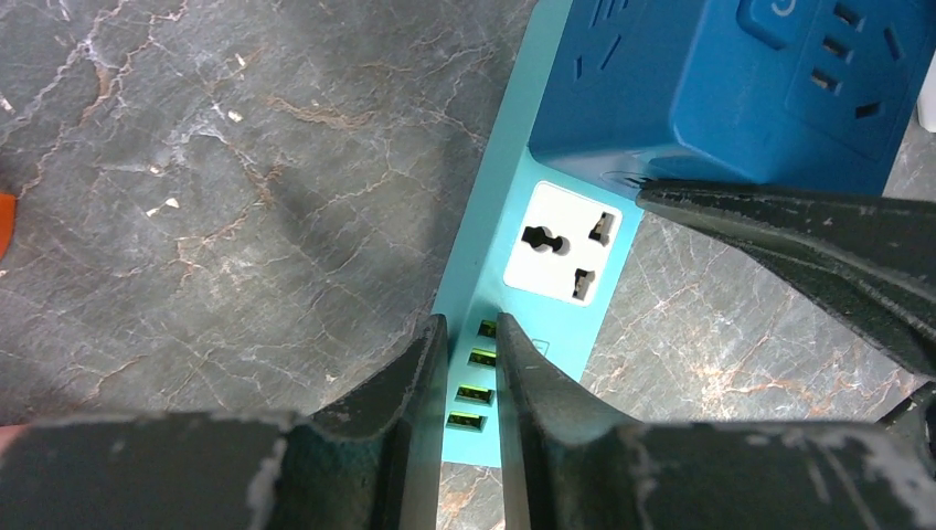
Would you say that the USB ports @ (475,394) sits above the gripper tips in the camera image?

no

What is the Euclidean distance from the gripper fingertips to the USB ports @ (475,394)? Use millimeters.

24

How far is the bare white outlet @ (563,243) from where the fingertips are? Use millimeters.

39

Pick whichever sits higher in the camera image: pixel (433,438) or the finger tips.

the finger tips

